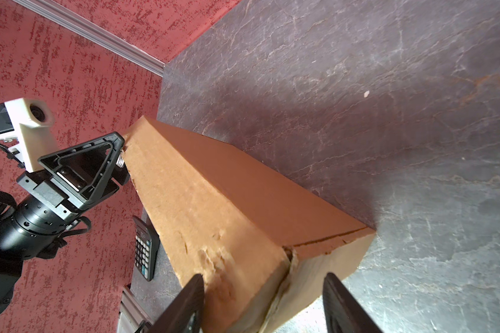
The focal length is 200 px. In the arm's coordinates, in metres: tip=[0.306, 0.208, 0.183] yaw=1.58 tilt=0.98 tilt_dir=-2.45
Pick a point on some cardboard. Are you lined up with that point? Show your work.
Cardboard: pixel (245, 229)
Where the gripper would land if lowered vertically: (259, 284)
Offset right in the image ≈ -0.008 m
Offset up in the image ≈ 0.023 m
Image right, in the arm's axes = (cos(yaw), sin(yaw)) = (cos(1.58), sin(1.58)) = (-0.009, 1.000)
Image up, in the arm's axes = (-sin(yaw), cos(yaw)) = (-1.000, -0.009)
Move = offset right · image right + offset up · image up = -0.008 · (-0.009, 1.000) + 0.023 · (-1.000, -0.009) = (-0.023, -0.008) m
Goal = tip + move = (0.306, 0.208) + (-0.023, -0.008) = (0.283, 0.200) m
Distance to move = √((-0.023)² + (-0.008)²) = 0.024 m
Lined up (within 0.02 m)? 0.024 ≥ 0.02, so no
